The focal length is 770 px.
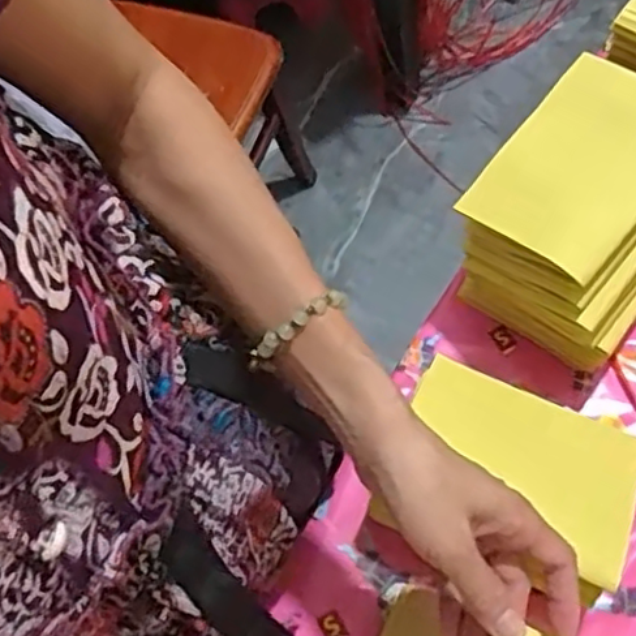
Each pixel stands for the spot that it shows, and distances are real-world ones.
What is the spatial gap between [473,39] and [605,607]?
1321mm

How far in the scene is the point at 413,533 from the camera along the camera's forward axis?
383 millimetres

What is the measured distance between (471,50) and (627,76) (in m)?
1.110

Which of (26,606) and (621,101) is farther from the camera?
(621,101)

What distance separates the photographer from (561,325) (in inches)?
20.82

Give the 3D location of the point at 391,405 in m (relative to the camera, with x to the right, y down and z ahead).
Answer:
(0.038, 0.044, 0.395)

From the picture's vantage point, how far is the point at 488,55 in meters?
1.545

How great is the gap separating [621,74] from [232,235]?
31.3 centimetres

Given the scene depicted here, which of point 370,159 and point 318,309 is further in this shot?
point 370,159

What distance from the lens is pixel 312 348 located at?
0.398m

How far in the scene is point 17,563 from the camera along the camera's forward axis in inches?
11.20

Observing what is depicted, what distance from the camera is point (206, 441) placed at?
1.369ft

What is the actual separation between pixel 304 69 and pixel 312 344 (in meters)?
1.306

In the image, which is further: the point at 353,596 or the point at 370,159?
the point at 370,159

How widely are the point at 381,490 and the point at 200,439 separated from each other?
0.098m

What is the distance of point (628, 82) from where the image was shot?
20.31 inches

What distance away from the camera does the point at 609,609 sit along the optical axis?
545 mm

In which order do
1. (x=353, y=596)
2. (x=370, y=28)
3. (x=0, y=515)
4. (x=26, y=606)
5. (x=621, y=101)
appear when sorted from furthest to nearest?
(x=370, y=28) > (x=353, y=596) > (x=621, y=101) > (x=26, y=606) > (x=0, y=515)

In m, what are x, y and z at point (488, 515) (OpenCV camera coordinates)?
(0.086, 0.099, 0.390)

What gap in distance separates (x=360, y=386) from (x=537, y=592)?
0.152m

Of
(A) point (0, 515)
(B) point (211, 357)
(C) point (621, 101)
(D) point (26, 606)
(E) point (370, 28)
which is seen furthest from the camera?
(E) point (370, 28)

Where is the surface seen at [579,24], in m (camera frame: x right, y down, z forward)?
(0.543, -0.611, 1.525)

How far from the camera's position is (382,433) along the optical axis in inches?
15.48
